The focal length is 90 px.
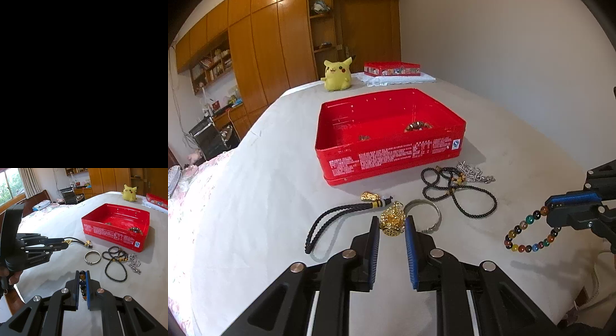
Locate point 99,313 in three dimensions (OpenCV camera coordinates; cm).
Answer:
(3.3, 13.3, 15.9)

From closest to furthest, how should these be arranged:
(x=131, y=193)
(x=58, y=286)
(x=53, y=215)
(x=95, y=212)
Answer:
(x=58, y=286) → (x=95, y=212) → (x=131, y=193) → (x=53, y=215)

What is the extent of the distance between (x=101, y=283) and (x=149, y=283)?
13.1cm

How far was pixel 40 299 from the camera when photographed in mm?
63

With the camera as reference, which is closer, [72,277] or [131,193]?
[72,277]

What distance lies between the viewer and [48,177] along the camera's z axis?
6.581ft

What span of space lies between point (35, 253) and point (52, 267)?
13.5 cm

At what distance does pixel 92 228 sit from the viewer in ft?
1.077

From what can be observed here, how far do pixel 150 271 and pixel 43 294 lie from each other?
0.307m

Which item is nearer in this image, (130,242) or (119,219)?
(130,242)

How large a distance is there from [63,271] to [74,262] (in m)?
0.043

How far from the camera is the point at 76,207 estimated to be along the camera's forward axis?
0.674 metres

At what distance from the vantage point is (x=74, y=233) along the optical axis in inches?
15.28

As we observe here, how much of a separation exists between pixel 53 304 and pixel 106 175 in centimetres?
253.2

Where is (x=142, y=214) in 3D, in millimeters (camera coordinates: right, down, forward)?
(287, -182, 346)

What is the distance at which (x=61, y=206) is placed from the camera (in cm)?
198.6

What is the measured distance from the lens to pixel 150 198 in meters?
0.500

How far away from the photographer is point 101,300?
0.072 meters

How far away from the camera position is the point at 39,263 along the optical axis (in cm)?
15.4

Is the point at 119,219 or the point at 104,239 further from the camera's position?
the point at 119,219

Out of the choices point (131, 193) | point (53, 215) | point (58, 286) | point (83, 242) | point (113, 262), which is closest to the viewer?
point (58, 286)

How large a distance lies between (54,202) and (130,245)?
295.8 centimetres

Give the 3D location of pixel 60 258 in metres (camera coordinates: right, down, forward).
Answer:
(-0.080, 0.022, 0.297)
